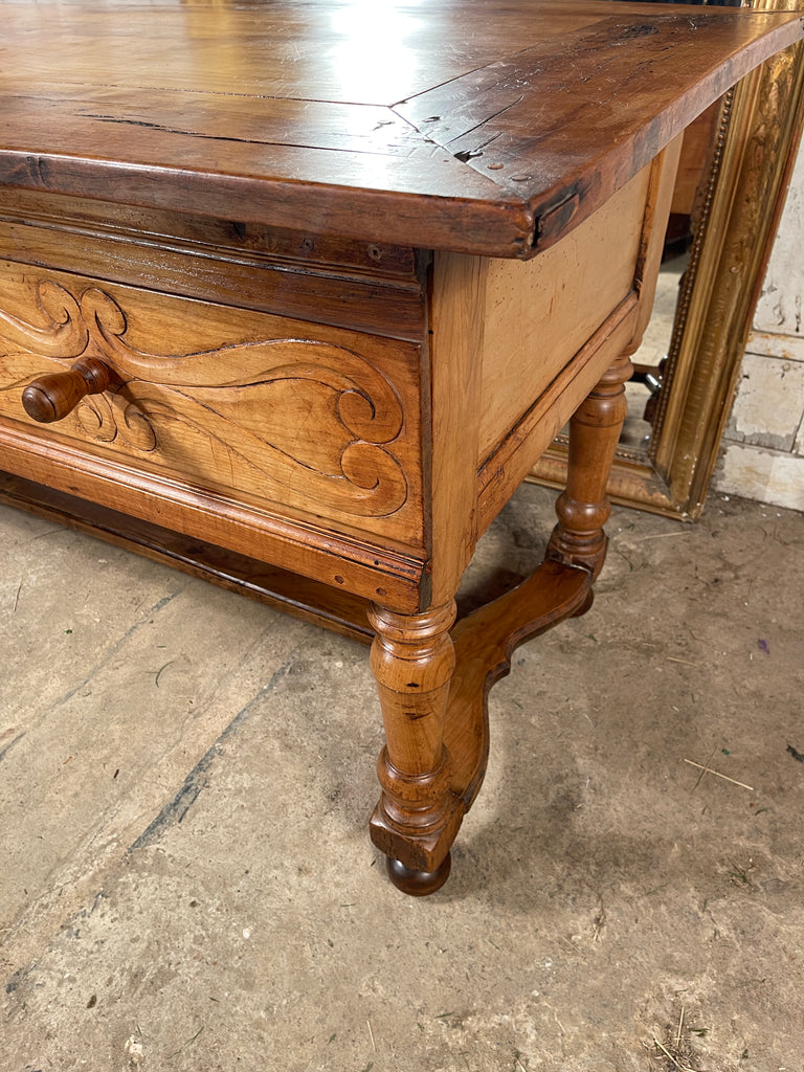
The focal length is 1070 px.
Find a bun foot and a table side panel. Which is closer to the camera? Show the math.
Bun foot: pixel (418, 878), depth ≈ 136.1 cm
Table side panel: pixel (554, 307), depth ≈ 116.6 cm
Compare the depths: 116.6 < 136.1
Closer to the camera: table side panel
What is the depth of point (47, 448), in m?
1.269
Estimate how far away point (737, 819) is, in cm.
146.2
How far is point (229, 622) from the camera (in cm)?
182.3
